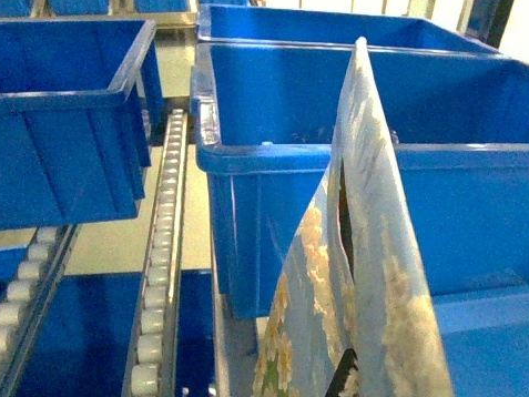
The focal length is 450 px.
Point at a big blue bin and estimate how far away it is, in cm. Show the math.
Location: (254, 24)
Endpoints: (197, 22), (457, 33)
Apparent size = sqrt((457 - 197)^2 + (33 - 22)^2) = 260 px
Actual size ≈ 45.9 cm
Distance from the camera = focal length * actual size / apparent size = 450 * 45.9 / 260 = 79.4 cm
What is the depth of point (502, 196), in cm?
37.8
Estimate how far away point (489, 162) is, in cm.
34.5
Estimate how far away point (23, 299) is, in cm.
47.2
